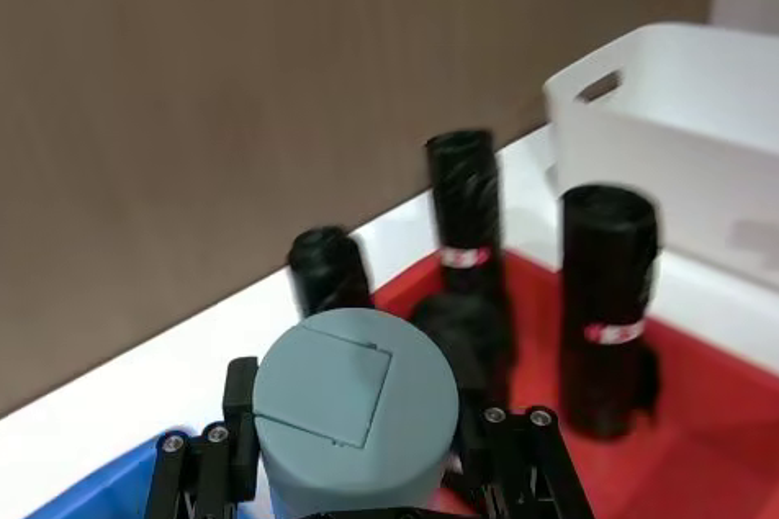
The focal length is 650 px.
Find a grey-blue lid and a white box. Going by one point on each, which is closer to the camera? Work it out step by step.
Grey-blue lid: pixel (352, 390), depth ≈ 16.3 cm
White box: pixel (717, 120), depth ≈ 63.1 cm
Comparison: 16.3 < 63.1
Closer to the camera: grey-blue lid
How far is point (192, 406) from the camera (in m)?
0.474
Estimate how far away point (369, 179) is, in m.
0.621
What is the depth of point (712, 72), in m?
0.617
